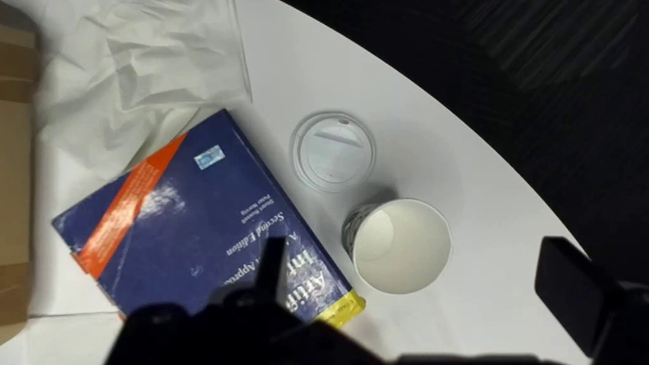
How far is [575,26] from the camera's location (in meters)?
1.478

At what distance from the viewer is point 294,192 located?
487mm

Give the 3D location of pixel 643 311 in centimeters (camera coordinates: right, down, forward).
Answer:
(7.5, 3.0, 10.8)

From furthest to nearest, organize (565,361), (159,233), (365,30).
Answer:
(365,30), (565,361), (159,233)

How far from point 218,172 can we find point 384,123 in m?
0.191

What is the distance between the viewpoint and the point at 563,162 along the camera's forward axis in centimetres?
148.8

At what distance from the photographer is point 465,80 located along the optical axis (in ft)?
4.610

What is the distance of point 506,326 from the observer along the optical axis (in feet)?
1.794

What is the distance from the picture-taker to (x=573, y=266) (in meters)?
0.135

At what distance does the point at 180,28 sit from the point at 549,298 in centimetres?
41.6

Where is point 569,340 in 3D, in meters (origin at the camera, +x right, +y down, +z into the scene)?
(0.299, 0.194, 0.561)

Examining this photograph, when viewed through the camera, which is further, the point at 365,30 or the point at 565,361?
the point at 365,30

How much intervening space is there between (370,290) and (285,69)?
0.254 m

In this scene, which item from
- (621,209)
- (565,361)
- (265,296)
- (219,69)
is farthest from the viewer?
(621,209)

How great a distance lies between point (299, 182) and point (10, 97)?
10.41 inches

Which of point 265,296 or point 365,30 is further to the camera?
point 365,30

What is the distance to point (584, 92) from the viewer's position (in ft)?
4.896

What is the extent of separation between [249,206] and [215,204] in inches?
1.22

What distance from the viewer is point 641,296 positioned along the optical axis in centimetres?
11.5

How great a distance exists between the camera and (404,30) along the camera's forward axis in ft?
4.466

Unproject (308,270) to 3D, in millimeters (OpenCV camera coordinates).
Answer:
(-15, 84, 437)

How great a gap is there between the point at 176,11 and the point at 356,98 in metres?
0.198

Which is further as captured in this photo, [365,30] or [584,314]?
[365,30]
